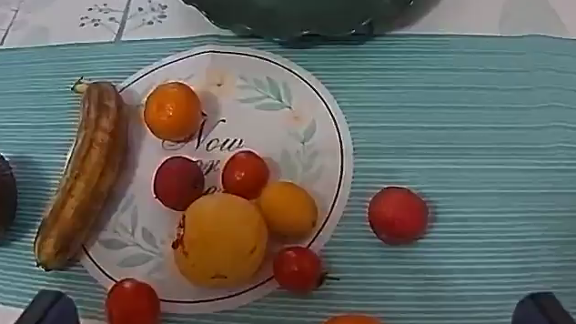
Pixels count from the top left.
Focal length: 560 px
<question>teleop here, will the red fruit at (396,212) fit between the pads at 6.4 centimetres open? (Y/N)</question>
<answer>Y.</answer>
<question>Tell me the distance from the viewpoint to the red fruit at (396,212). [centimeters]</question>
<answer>About 30.6 centimetres.</answer>
